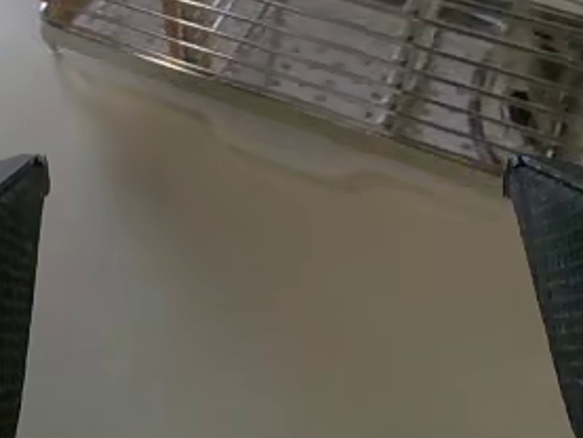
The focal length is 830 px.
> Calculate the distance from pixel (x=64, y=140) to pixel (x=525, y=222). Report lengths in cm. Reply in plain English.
Between pixel (x=64, y=140) and pixel (x=525, y=222), the distance is 22.9 cm.
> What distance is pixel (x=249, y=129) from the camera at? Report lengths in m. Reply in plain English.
The camera is separated from pixel (x=249, y=129) by 0.308 m.
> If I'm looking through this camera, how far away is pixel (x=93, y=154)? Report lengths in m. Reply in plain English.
Pixel (x=93, y=154) has a depth from the camera of 0.301 m.
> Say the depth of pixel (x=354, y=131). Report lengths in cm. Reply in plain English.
Measured from the camera, pixel (x=354, y=131) is 29.8 cm away.
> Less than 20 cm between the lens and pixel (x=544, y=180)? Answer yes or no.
yes
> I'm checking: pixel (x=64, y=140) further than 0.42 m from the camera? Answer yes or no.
no
